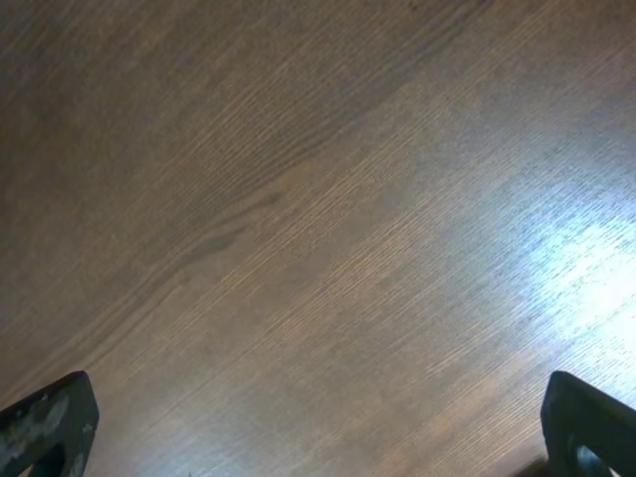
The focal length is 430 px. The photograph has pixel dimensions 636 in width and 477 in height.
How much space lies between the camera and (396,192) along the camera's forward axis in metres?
0.312

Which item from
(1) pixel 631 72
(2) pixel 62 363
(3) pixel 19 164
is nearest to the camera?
(1) pixel 631 72

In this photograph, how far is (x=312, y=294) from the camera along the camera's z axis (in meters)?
0.333

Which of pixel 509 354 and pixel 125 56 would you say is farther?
pixel 509 354

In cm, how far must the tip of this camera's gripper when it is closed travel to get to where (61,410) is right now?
5.0

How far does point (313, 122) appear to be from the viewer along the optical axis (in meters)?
0.304

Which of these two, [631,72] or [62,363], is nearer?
[631,72]

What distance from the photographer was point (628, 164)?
30.1 centimetres

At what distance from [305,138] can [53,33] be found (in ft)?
0.619

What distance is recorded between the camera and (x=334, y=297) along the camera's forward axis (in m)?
0.333

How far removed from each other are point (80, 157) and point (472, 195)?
288 mm

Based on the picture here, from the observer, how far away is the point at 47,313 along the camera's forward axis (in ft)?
1.137

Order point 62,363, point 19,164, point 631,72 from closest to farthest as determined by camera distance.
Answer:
point 631,72 → point 19,164 → point 62,363

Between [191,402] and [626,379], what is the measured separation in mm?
355

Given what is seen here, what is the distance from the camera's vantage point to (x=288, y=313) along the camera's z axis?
1.108 feet

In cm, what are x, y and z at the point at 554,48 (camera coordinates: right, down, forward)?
(16.0, -12.9, 28.6)

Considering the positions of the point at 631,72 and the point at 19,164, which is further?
the point at 19,164

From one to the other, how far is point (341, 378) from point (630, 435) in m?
0.294

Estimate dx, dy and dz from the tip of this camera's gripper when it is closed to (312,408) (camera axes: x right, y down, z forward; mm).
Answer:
(-6, 107, 261)

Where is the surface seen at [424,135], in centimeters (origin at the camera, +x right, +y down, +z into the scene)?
(7.6, -7.3, 30.2)

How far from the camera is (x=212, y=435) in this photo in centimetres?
36.6

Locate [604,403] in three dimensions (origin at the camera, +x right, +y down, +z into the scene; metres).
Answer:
(0.051, 0.029, 0.074)

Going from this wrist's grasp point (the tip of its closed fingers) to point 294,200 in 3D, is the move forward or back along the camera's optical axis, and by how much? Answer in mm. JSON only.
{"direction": "forward", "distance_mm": 222}

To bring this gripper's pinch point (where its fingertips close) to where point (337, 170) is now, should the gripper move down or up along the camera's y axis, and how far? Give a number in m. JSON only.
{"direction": "up", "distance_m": 0.084}

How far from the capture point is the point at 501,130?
299mm

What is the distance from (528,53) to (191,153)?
0.244 metres

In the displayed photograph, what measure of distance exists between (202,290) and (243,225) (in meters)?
0.062
